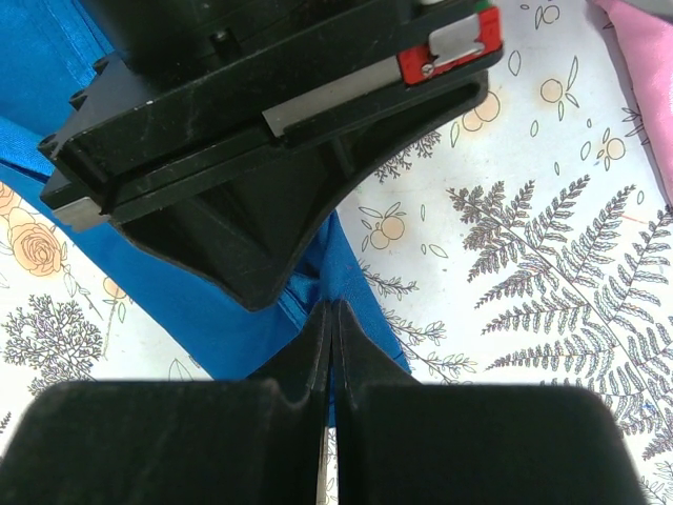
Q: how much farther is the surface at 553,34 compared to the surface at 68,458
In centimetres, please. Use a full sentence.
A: The offset in depth of the surface at 553,34 relative to the surface at 68,458 is 12.1cm.
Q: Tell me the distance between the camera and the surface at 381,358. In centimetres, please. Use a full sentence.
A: From the viewpoint of this photo, the surface at 381,358 is 9.1cm away.
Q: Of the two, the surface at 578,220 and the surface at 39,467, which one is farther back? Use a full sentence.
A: Of the surface at 578,220 and the surface at 39,467, the more distant from the viewpoint is the surface at 578,220.
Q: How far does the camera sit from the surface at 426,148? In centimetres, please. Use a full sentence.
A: In camera coordinates, the surface at 426,148 has a depth of 16.6cm.
